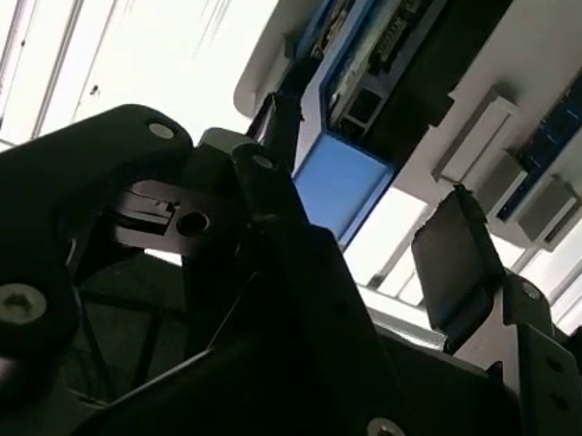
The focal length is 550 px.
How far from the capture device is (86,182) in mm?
85

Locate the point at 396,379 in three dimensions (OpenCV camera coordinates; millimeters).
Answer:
(14, 21, 72)

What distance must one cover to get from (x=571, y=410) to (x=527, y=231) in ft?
0.840

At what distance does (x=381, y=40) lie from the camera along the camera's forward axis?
129 millimetres

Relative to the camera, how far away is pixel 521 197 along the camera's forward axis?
0.290m

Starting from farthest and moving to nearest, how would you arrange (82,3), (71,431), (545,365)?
(82,3)
(545,365)
(71,431)

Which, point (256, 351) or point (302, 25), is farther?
point (302, 25)

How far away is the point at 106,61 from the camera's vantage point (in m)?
0.286

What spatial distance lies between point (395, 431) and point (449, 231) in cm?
8.4

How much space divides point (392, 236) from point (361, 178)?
20.8 centimetres

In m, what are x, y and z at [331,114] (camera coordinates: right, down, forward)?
(0.011, -0.027, 0.142)

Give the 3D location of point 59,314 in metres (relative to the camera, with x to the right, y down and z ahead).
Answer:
(-0.026, 0.011, 0.064)

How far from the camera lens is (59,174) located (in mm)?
84

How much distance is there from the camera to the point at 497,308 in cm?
11.2

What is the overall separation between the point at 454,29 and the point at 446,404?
0.282ft

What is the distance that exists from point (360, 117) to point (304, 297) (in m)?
0.071

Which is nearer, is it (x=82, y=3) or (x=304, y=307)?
(x=304, y=307)

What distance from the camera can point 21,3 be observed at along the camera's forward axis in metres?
0.271

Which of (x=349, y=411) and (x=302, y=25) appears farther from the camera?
(x=302, y=25)

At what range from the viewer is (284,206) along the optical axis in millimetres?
101

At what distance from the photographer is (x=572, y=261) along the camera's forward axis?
0.355 meters

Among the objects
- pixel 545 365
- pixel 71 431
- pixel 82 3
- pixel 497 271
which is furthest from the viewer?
pixel 82 3

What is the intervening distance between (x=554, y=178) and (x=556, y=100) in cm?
4.9
